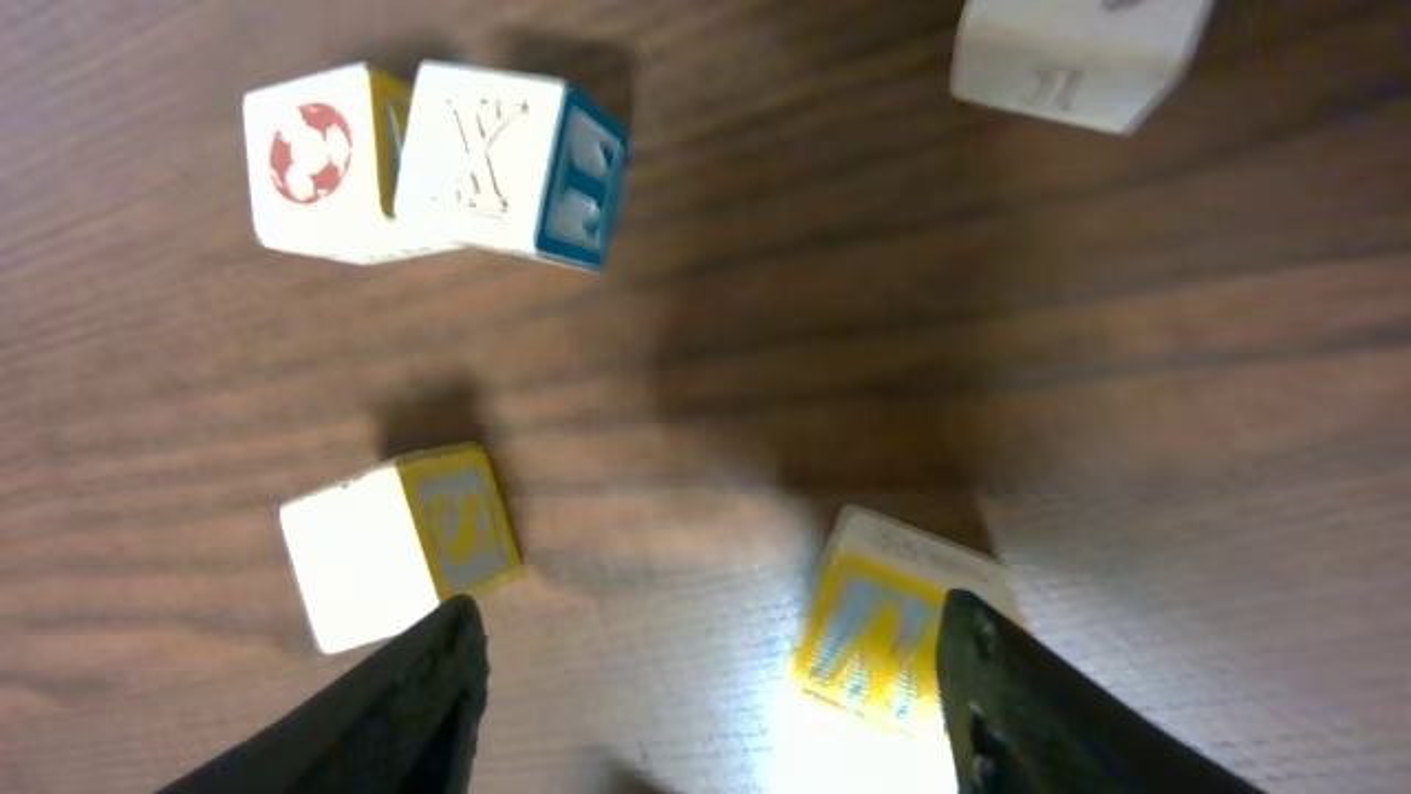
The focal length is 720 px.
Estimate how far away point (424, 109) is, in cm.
12.8
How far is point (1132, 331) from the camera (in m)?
0.124
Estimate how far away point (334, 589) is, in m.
0.137
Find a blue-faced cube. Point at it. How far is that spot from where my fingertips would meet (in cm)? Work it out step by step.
Where the fingertips would meet: at (697, 656), depth ≈ 9.5 cm
Blue-faced cube: at (516, 151), depth ≈ 12.3 cm
Ahead = object depth - fingertip depth = 12.3 - 9.5 = 2.8 cm
Right of the fingertips ≈ -3.1 cm
Down from the fingertips ≈ -7.7 cm
Distance = √(ahead² + right² + down²) = √(2.8² + (-3.1)² + (-7.7)²) = 8.8 cm
